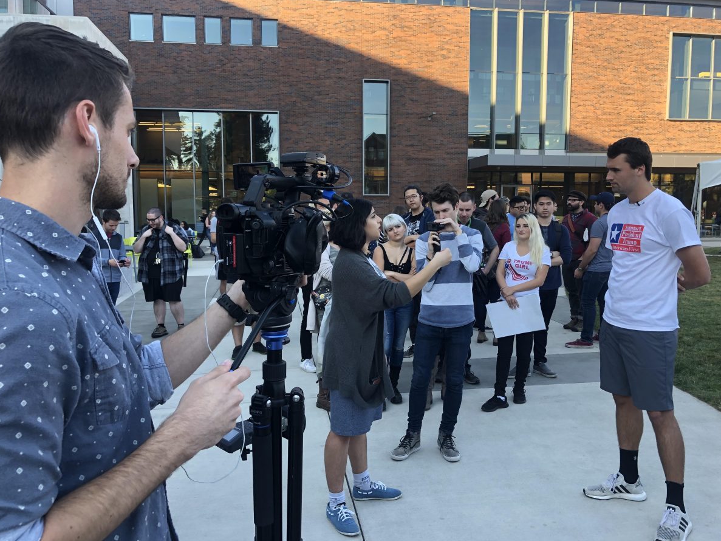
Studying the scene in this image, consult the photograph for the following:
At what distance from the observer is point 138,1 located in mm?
21608

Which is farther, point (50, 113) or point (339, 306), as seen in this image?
point (339, 306)

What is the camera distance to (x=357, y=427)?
290 centimetres

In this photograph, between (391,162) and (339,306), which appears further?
(391,162)

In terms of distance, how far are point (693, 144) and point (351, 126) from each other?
17.3 m

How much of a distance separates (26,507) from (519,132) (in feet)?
84.9

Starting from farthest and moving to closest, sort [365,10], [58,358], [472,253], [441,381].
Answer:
1. [365,10]
2. [441,381]
3. [472,253]
4. [58,358]

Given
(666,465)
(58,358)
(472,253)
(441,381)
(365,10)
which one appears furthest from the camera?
(365,10)

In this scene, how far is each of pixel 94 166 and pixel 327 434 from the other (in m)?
3.48

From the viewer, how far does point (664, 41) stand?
25.1 m

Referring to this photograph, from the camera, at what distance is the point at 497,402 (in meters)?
4.70

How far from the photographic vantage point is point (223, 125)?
22685mm

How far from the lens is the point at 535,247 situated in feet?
16.5

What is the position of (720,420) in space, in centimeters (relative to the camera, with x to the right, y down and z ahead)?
(303, 126, 435)

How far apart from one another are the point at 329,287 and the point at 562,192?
2312cm

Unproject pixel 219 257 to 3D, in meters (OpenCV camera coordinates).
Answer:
(-0.51, -0.05, 1.88)

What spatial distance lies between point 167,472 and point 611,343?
2.87 m

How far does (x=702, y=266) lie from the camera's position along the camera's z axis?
9.49 feet

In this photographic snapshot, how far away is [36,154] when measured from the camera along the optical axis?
96 centimetres

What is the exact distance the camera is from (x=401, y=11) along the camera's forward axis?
23.0m

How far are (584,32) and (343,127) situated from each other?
12.5 meters

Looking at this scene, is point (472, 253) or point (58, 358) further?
point (472, 253)

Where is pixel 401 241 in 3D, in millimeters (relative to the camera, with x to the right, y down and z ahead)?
(406, -293, 5130)
